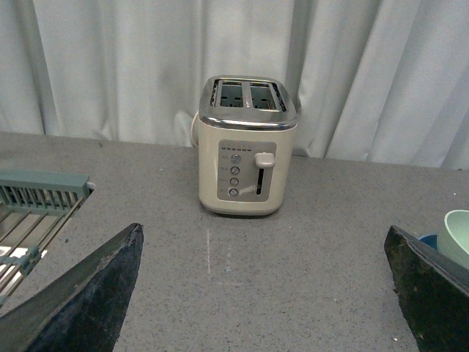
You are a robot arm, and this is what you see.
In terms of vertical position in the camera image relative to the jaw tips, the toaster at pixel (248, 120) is further up.
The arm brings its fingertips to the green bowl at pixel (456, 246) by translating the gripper 23.3 cm right, 15.4 cm down and 15.9 cm forward.
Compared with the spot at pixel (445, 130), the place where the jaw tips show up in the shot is lower.
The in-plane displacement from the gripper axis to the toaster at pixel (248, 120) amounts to 0.9 cm right and 6.6 cm down.
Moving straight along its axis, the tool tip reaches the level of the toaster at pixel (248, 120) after 31.8 cm.
